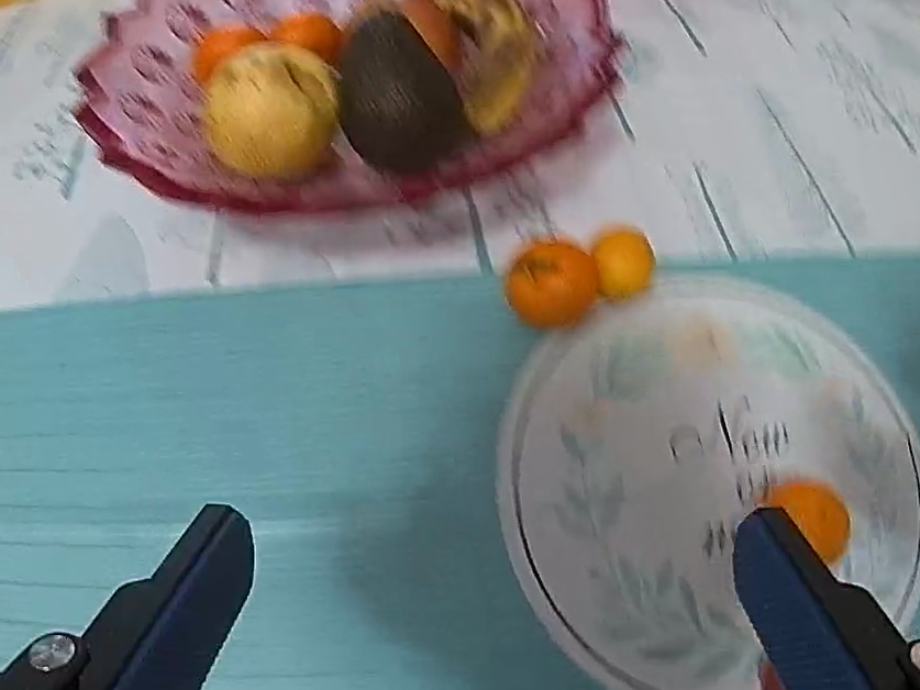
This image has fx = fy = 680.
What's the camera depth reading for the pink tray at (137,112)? 29.2 centimetres
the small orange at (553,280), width 3.8 centimetres
